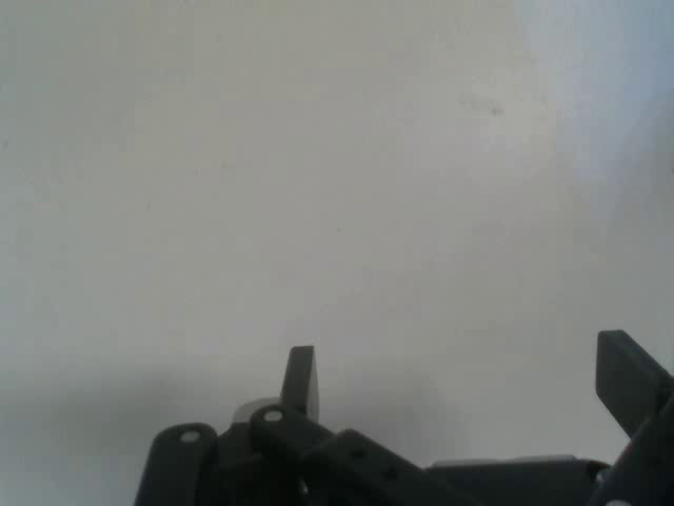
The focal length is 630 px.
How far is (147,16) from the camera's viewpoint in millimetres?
331

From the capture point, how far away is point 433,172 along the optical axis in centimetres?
33.4

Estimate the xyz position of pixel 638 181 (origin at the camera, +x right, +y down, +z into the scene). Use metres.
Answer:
(0.156, -0.037, 0.334)

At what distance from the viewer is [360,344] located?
13.32 inches

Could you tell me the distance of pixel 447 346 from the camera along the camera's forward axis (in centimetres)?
33.8

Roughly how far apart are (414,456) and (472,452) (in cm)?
3.1

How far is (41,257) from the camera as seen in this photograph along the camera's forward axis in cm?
33.6

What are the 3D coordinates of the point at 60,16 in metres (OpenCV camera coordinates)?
(-0.143, -0.122, 0.331)

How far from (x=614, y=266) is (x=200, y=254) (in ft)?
0.713

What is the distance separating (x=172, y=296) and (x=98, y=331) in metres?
0.043

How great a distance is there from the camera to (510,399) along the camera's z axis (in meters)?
0.339

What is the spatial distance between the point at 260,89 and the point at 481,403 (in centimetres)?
20.2

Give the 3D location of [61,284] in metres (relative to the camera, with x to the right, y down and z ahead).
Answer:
(-0.145, 0.017, 0.337)

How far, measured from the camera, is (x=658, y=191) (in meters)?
0.334

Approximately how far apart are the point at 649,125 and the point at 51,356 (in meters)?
0.335

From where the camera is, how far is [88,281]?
1.106 feet

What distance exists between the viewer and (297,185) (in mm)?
335

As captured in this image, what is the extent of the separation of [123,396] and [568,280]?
0.242m
